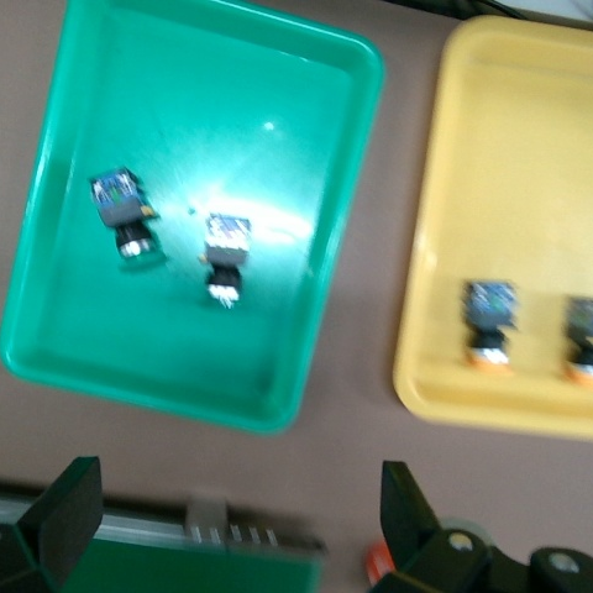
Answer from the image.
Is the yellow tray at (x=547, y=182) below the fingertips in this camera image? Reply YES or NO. NO.
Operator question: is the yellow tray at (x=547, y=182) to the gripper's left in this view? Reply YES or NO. NO
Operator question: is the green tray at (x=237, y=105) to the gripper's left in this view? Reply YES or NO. YES
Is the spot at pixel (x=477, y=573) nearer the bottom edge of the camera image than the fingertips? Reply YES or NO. YES.
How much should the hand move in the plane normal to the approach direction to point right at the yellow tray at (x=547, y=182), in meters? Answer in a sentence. The sideways and vertical offset from the gripper's axis to the yellow tray at (x=547, y=182) is 0.253 meters right and 0.132 meters up.
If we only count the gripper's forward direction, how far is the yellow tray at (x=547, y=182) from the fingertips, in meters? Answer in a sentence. Along where the gripper points, the separation between its tips and the yellow tray at (x=547, y=182) is 0.272 meters.
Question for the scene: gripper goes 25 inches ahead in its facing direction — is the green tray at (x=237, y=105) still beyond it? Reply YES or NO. NO
